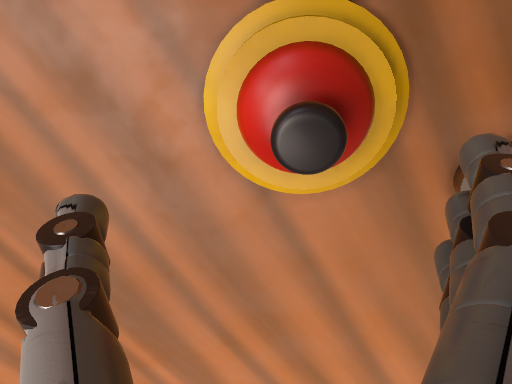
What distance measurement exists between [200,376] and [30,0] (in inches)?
12.09

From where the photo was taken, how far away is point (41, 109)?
7.87 inches

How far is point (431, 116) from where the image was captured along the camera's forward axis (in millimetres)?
188

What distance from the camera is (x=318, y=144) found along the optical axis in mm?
149

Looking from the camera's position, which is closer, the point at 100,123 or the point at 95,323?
the point at 95,323

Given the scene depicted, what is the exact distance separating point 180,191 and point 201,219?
0.02 m

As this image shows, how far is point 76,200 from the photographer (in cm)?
11.9

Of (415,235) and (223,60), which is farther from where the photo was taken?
(415,235)

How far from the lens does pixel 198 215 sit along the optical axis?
23.2 cm

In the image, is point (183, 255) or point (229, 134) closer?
point (229, 134)

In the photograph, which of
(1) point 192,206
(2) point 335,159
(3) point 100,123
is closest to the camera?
(2) point 335,159

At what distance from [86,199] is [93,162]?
107 mm

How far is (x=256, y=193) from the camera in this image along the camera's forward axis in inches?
8.67

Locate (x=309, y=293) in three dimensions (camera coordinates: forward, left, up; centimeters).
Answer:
(26.3, -3.9, -7.4)

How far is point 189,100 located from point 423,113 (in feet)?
0.40

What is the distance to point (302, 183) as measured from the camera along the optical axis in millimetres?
201

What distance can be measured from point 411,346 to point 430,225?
0.395 feet

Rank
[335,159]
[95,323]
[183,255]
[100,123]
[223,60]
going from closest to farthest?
[95,323] < [335,159] < [223,60] < [100,123] < [183,255]

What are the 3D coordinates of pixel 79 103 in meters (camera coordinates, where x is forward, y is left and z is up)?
(0.197, 0.096, 0.048)

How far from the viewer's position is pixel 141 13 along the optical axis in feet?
0.56

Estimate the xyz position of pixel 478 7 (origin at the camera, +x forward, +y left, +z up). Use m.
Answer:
(0.161, -0.099, 0.082)

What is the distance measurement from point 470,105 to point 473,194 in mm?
122

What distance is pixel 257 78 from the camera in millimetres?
165
